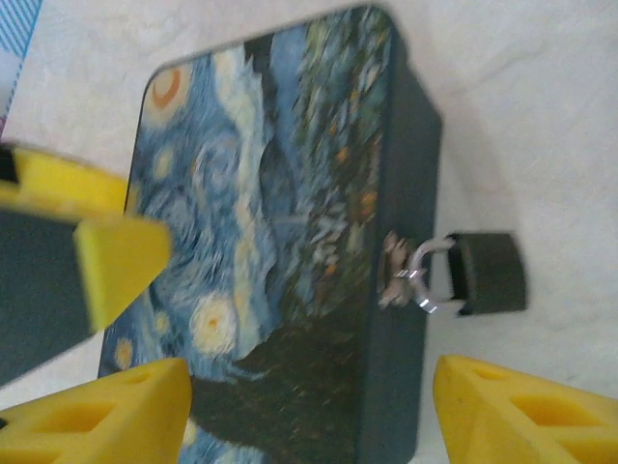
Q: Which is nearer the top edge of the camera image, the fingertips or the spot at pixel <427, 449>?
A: The fingertips are nearer the top of the camera image than the spot at pixel <427, 449>.
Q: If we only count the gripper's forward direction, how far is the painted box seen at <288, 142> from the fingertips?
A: It's 6.3 cm.
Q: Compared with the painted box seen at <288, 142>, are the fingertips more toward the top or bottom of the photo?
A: The fingertips are nearer the bottom of the photo than the painted box seen at <288, 142>.
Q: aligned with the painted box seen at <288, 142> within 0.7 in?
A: no
